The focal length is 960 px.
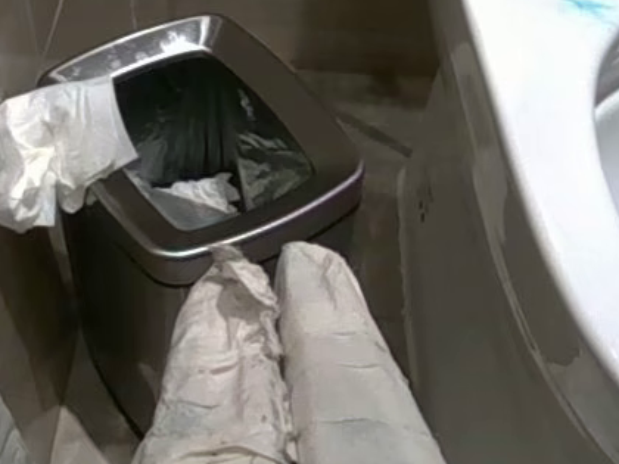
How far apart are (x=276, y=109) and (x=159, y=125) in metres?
0.127

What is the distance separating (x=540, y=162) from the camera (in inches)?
19.97

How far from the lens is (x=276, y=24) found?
1176mm

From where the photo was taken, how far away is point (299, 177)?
0.697 metres

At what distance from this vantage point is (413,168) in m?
1.044

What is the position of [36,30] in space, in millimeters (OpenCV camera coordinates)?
(-211, -154, 735)

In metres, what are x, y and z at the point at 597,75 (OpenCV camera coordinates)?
(0.152, -0.082, 0.557)

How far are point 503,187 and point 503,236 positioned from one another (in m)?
0.025

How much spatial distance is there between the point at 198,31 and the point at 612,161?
0.318 meters

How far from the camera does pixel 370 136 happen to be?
1183 mm

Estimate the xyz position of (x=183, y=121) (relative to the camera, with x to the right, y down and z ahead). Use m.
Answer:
(-0.106, -0.090, 0.800)

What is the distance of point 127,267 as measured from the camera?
0.645 metres

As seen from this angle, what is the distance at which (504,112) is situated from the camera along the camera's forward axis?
20.90 inches

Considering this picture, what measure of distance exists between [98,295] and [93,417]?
20.0 cm

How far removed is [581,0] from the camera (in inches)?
23.46

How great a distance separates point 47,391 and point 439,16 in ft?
1.511

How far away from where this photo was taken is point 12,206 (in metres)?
0.621

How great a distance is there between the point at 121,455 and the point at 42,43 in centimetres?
36.9
